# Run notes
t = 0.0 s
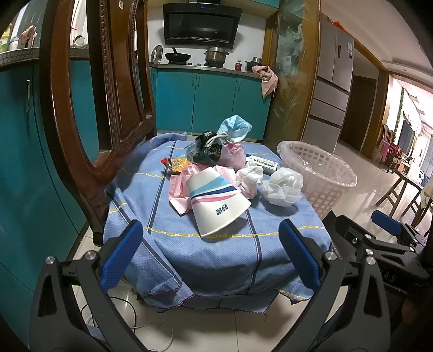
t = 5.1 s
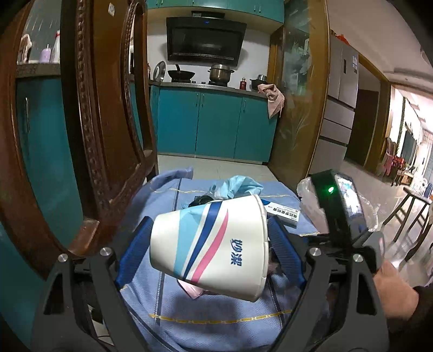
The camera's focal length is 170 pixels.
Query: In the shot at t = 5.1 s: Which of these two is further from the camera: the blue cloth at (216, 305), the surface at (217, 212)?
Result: When the blue cloth at (216, 305) and the surface at (217, 212) are compared by camera distance, the farther is the blue cloth at (216, 305).
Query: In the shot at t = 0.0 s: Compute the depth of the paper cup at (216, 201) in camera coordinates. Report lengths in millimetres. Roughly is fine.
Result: The depth of the paper cup at (216, 201) is 237 mm.
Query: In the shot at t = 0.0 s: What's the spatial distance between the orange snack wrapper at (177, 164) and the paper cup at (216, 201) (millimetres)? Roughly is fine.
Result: Measured in 3D, the distance from the orange snack wrapper at (177, 164) to the paper cup at (216, 201) is 134 mm.
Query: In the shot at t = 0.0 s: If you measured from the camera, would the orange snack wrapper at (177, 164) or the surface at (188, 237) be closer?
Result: The nearer to the camera, of the orange snack wrapper at (177, 164) and the surface at (188, 237), is the surface at (188, 237).
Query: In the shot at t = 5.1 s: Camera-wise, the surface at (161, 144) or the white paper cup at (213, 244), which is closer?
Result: The nearer to the camera, of the surface at (161, 144) and the white paper cup at (213, 244), is the white paper cup at (213, 244).
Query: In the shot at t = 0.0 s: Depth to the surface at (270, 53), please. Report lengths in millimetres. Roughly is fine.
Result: The camera sees the surface at (270, 53) at a depth of 1599 mm.
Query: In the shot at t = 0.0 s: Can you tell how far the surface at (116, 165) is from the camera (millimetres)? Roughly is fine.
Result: The depth of the surface at (116, 165) is 249 mm.
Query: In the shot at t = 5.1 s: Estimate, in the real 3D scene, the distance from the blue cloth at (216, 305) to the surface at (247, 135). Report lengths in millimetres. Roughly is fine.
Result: The surface at (247, 135) lies at a distance from the blue cloth at (216, 305) of about 1685 mm.
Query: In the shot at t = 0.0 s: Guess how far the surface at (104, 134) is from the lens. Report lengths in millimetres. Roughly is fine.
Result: Seen from the camera, the surface at (104, 134) lies at a depth of 231 mm.
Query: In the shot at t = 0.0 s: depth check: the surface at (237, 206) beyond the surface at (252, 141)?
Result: No
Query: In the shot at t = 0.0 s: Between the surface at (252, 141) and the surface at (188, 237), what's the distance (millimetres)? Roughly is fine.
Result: The real-world distance between the surface at (252, 141) and the surface at (188, 237) is approximately 1824 mm.
